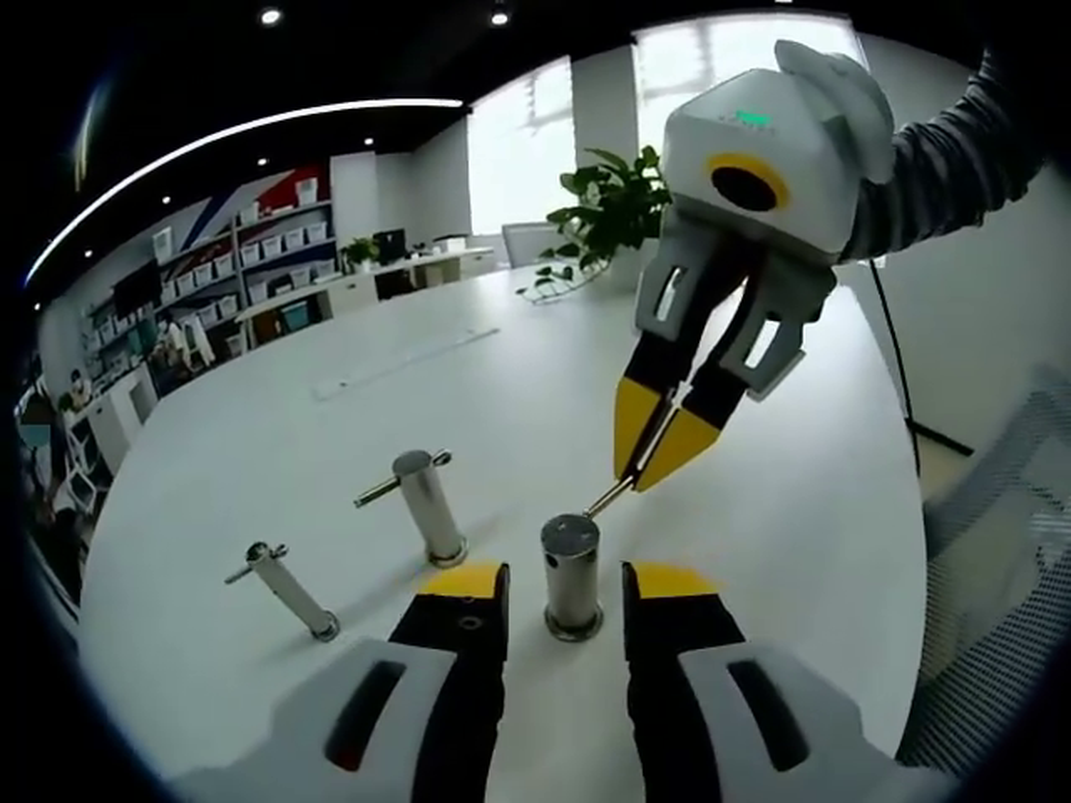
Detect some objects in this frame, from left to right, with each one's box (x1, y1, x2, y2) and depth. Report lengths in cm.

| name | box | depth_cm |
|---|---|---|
| white storage bin | [284, 228, 305, 251] | 334.9 |
| white storage bin | [296, 177, 318, 206] | 325.0 |
| green potted plant | [340, 238, 378, 273] | 265.1 |
| black computer monitor | [373, 229, 407, 264] | 313.1 |
| green potted plant | [517, 146, 671, 298] | 69.9 |

